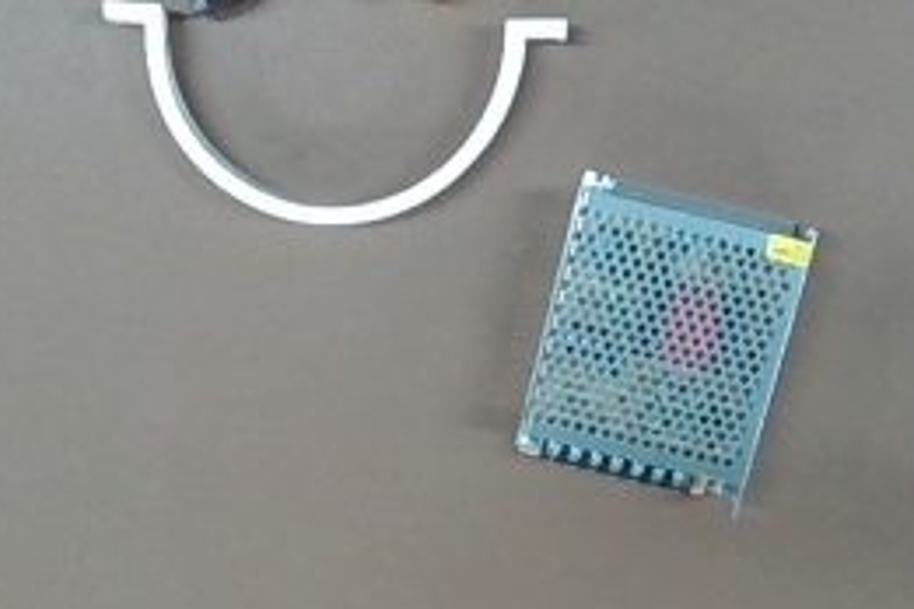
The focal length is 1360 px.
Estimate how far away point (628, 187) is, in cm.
59.9
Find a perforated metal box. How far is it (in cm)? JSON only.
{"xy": [677, 295], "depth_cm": 57.8}
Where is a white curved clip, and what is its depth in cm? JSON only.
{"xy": [148, 15], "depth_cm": 57.9}
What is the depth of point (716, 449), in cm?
59.0
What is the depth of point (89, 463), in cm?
63.8
